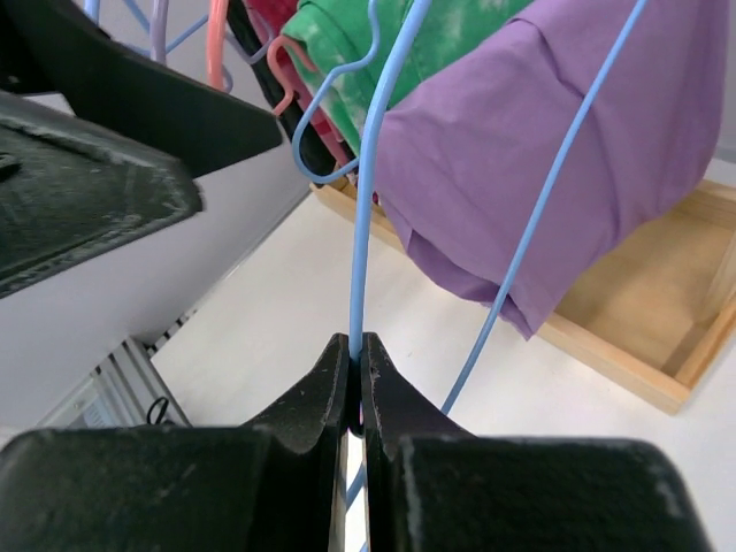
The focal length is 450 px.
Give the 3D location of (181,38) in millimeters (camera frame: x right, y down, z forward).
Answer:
(-152, -196, 362)

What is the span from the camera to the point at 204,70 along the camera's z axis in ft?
2.116

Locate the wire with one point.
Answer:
(357,351)

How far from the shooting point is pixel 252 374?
0.643m

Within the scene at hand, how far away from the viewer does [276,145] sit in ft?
0.600

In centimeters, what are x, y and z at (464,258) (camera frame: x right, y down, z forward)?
(6.2, -1.4, 29.4)

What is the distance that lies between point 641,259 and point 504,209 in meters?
0.313

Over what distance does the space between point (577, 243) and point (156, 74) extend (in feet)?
1.072

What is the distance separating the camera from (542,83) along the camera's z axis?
0.260m

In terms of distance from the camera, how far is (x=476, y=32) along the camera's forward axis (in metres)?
0.326

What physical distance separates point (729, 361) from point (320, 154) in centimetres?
46.3

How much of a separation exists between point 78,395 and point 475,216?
757mm

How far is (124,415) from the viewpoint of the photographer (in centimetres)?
68.5

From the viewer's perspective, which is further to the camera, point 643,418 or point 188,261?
point 188,261

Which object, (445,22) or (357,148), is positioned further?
(357,148)

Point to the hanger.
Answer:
(359,230)

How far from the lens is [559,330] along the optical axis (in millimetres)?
465

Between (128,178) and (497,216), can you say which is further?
(497,216)

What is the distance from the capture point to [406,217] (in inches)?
10.15
